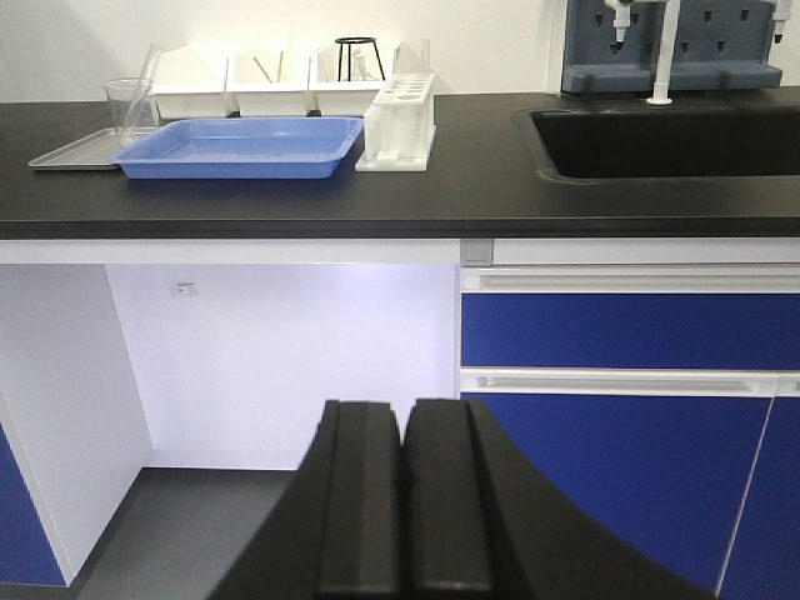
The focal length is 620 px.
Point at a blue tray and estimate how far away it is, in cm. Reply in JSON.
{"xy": [270, 146], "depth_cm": 100.9}
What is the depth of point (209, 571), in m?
1.14
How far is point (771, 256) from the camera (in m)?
0.69
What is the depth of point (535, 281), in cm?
72.9
